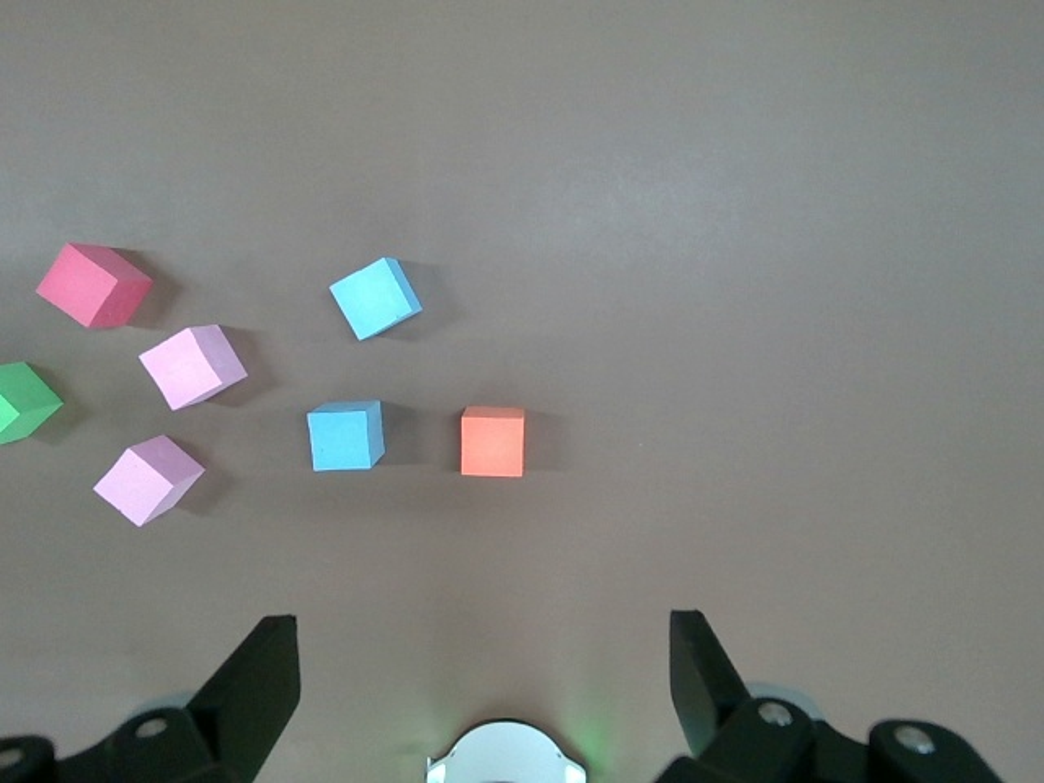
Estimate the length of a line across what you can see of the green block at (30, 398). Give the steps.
Physical span ≈ 7.2 cm
Endpoints: (30, 367), (30, 434)
Apparent span = 434 − 367 = 67 px
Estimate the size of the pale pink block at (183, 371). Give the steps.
Physical span ≈ 7.7 cm
Endpoints: (158, 386), (228, 345)
Apparent span = √((228 − 158)² + (386 − 345)²) = 81 px
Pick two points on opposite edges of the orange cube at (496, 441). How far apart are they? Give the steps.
Physical span ≈ 6.0 cm
Endpoints: (461, 440), (522, 442)
Apparent span = √((522 − 461)² + (442 − 440)²) = 61 px
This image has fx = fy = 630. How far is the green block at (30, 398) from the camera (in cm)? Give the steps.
Depth = focal length × physical span / apparent span = 630 × 7.2 / 67 = 67.7 cm
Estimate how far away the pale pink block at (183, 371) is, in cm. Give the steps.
Depth = focal length × physical span / apparent span = 630 × 7.7 / 81 = 59.9 cm
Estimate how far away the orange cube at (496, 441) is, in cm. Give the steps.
Depth = focal length × physical span / apparent span = 630 × 6.0 / 61 = 62.0 cm
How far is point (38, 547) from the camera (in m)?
0.71
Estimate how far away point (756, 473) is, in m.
0.69
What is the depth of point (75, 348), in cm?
67.5
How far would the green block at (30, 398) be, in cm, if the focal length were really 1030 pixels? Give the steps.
Depth = focal length × physical span / apparent span = 1030 × 7.2 / 67 = 110.7 cm
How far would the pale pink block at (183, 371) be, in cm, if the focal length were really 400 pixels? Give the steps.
Depth = focal length × physical span / apparent span = 400 × 7.7 / 81 = 38.0 cm
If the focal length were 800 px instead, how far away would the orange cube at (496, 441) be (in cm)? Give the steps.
Depth = focal length × physical span / apparent span = 800 × 6.0 / 61 = 78.7 cm
